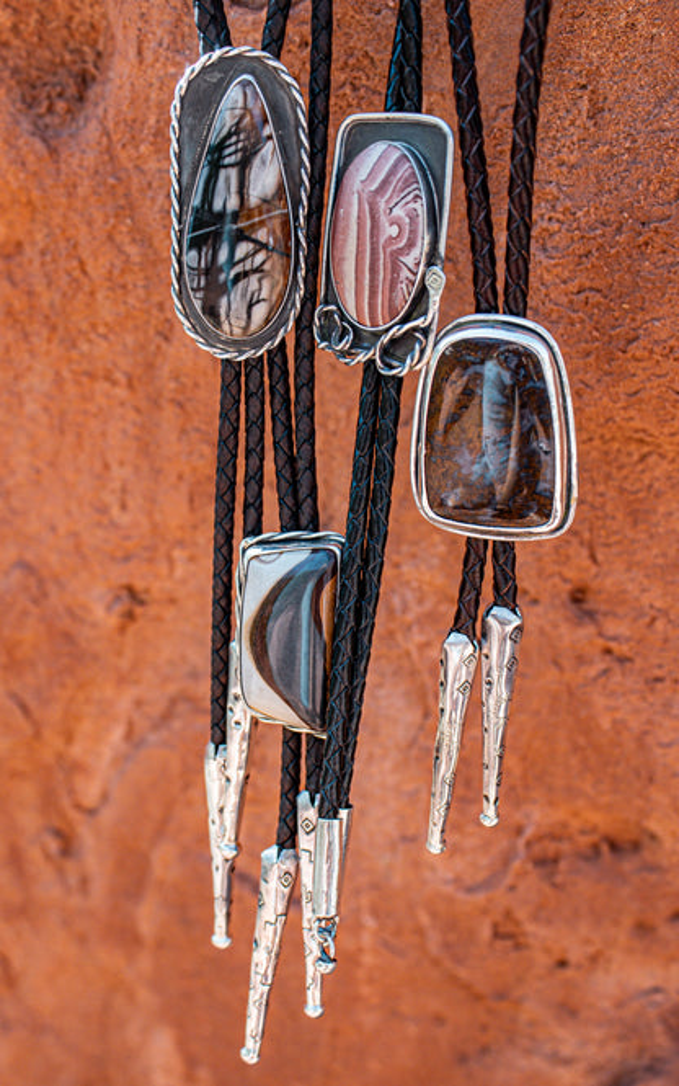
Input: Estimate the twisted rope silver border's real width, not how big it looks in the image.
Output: 3.1 centimetres.
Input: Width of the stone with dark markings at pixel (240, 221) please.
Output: 2.2 centimetres.
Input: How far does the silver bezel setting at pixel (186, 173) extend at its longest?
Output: 6.8 centimetres.
